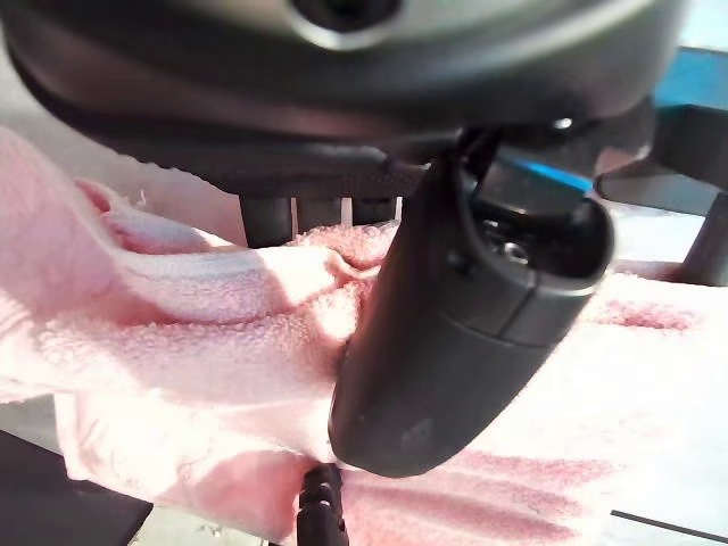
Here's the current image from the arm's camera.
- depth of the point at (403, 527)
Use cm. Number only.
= 14.8
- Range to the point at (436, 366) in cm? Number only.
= 6.7
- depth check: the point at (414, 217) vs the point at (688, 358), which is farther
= point at (688, 358)
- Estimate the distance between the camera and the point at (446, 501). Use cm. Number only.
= 13.9
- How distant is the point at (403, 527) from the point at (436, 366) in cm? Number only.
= 12.0
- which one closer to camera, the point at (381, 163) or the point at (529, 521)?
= point at (381, 163)
